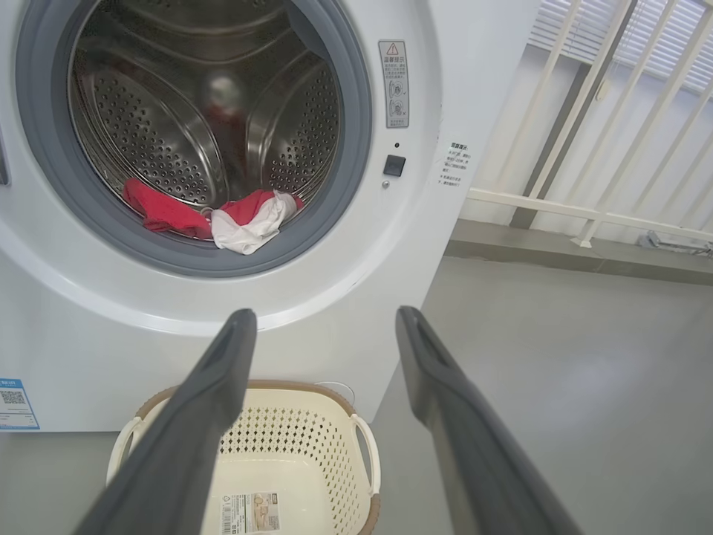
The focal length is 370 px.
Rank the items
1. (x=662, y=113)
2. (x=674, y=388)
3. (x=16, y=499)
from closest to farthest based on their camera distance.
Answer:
(x=16, y=499), (x=674, y=388), (x=662, y=113)

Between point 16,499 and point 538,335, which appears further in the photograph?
point 538,335

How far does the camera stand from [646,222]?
162.5 centimetres

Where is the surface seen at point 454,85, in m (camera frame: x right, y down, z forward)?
(0.094, -0.177, 0.352)

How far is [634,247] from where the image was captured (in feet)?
5.655

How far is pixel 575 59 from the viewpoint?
4.060 feet

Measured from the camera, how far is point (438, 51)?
33.4cm

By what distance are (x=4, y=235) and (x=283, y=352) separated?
1.095ft

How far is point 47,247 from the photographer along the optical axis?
343 millimetres

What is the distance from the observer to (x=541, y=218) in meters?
1.656

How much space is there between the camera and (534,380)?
0.873 metres

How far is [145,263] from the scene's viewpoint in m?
0.385

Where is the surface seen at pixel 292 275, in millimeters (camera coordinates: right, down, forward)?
(-79, 10, 442)

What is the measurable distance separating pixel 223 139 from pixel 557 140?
51.31 inches

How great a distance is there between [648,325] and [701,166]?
82.0 centimetres

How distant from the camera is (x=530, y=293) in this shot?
1.248m

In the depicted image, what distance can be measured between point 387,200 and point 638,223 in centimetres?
167.9

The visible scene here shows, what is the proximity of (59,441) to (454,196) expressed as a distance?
63.9cm

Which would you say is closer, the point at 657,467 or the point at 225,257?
the point at 225,257

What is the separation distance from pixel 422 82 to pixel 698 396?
1154 mm

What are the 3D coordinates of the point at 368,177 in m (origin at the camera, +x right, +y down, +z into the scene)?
(0.012, -0.099, 0.400)

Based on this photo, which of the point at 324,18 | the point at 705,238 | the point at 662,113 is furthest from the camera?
the point at 705,238

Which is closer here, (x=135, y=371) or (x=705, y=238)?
(x=135, y=371)
